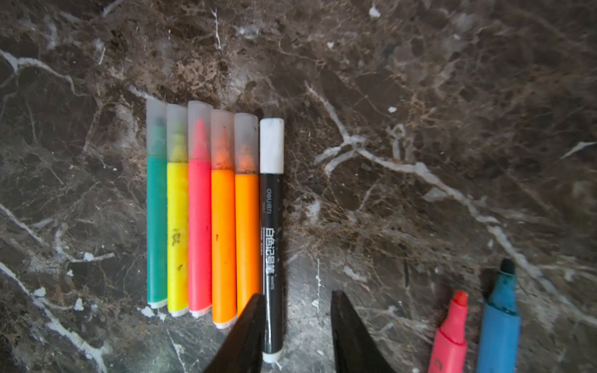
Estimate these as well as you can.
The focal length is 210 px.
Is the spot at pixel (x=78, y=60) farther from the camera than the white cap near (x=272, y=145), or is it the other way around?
The spot at pixel (x=78, y=60) is the more distant one.
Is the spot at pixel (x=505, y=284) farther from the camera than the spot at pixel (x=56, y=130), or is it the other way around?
The spot at pixel (x=56, y=130) is the more distant one.
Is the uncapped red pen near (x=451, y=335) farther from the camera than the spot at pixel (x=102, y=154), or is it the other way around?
The spot at pixel (x=102, y=154) is the more distant one.
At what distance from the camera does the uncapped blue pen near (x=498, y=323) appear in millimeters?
Depth: 115mm.
